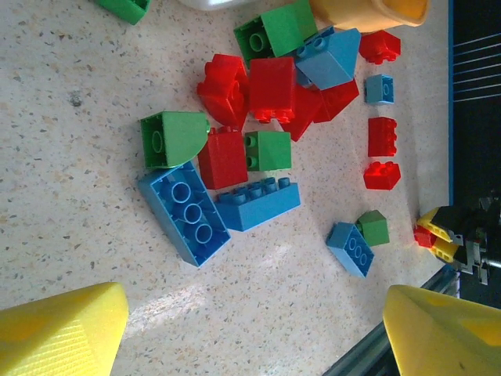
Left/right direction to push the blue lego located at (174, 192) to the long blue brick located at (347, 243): right.
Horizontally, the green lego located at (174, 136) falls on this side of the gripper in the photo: left
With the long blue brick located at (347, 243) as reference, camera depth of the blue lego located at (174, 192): closer.
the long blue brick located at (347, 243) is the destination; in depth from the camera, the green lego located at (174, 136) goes farther
